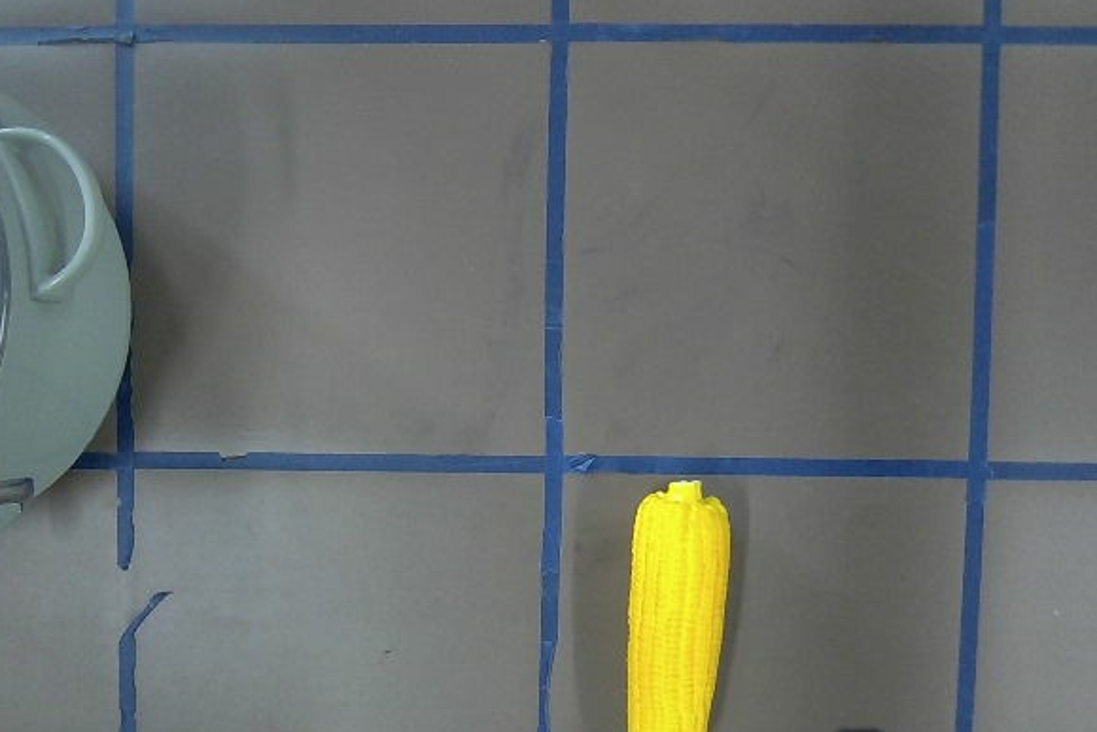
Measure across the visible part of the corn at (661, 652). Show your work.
True size ≈ 4.6 cm
Opposite edges: (629, 650), (718, 656)
Size in pixels = √((718 − 629)² + (656 − 650)²) = 89 px
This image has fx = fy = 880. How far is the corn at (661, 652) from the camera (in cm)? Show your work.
Depth = focal length × true size / size in pixels = 880 × 4.6 / 89 = 45.5 cm
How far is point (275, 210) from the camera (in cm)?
49.1
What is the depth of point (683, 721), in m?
0.46
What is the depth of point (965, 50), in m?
0.48
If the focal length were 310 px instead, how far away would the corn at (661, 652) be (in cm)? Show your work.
Depth = focal length × true size / size in pixels = 310 × 4.6 / 89 = 16.0 cm
